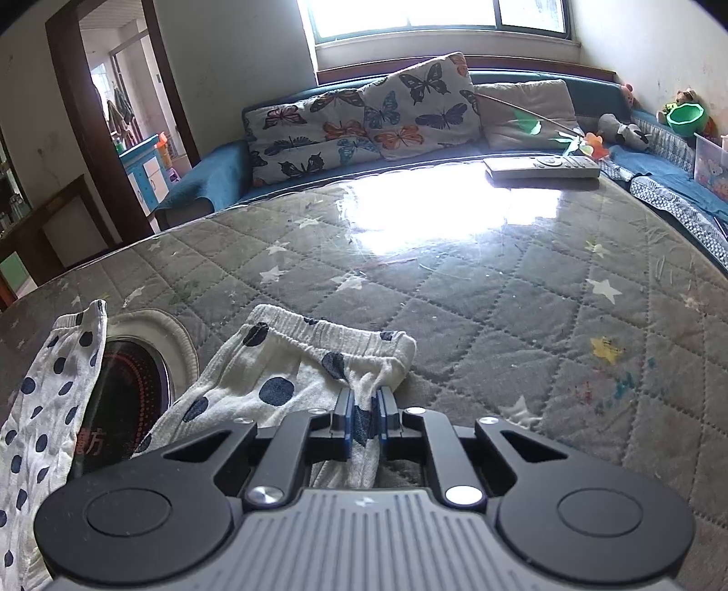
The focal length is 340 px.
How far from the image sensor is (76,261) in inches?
79.17

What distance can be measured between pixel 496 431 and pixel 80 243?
9.762ft

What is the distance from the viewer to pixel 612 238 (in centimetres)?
22.8

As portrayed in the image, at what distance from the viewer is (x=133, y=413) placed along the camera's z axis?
18.9 cm

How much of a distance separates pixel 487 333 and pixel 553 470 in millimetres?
130

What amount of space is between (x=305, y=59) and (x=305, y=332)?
6.074 feet

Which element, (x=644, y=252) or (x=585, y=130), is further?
(x=585, y=130)

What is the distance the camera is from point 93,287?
0.348 metres

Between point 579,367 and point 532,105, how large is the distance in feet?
5.636

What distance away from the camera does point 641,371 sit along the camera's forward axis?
14.1 cm

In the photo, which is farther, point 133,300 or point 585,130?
point 585,130

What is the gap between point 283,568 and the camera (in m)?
0.040

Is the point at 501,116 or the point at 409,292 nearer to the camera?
the point at 409,292

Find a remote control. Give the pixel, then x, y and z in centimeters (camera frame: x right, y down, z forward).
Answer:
(542, 167), at (20.5, -17.1, 32.3)

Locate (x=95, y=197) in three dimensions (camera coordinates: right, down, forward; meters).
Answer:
(-1.914, -0.845, 1.747)

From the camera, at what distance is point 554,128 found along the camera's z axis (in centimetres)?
121.7

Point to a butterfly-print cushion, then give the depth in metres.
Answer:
(370, 118), 1.396 metres

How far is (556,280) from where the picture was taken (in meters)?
0.205

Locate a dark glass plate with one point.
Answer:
(132,387)

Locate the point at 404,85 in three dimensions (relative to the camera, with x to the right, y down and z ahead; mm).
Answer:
(191, -1087, 1319)
